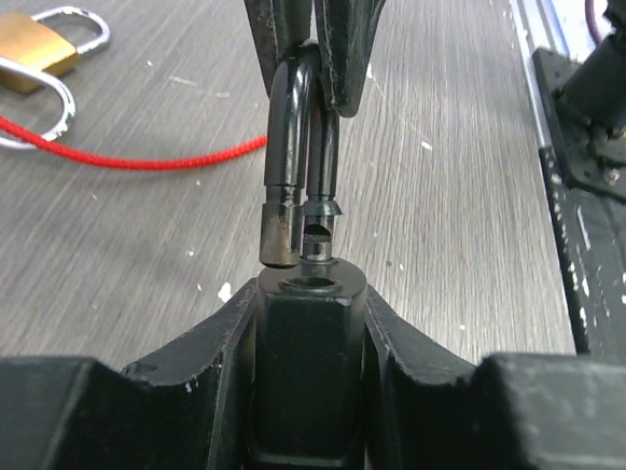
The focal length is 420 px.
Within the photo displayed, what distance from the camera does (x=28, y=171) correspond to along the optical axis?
20.5cm

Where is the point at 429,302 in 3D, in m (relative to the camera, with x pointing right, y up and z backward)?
(0.062, -0.036, -0.225)

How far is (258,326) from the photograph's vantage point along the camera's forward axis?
0.081m

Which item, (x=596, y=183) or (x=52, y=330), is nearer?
(x=52, y=330)

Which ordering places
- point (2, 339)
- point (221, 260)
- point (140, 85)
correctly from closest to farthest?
point (2, 339)
point (221, 260)
point (140, 85)

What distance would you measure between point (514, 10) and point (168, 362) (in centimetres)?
57.9

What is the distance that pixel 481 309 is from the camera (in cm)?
23.1

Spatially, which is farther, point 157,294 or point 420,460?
point 157,294

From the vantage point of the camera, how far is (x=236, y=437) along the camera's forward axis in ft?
0.221

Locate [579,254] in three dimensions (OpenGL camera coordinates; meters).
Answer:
(0.178, -0.013, -0.279)

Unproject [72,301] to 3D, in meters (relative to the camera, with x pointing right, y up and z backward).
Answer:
(-0.101, -0.028, -0.176)

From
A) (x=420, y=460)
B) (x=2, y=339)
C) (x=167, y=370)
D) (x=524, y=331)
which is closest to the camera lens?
(x=420, y=460)

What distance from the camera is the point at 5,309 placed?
0.167 m

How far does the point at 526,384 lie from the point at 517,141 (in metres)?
0.350

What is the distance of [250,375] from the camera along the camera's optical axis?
8.1 centimetres

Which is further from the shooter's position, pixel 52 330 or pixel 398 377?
pixel 52 330

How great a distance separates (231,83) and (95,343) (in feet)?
0.616

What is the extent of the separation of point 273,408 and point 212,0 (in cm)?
34.6

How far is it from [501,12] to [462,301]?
1.349 ft

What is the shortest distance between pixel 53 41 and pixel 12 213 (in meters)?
0.111

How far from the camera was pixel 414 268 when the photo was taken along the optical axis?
235 mm

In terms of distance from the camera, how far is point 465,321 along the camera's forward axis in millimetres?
224

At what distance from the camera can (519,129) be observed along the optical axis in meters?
0.349
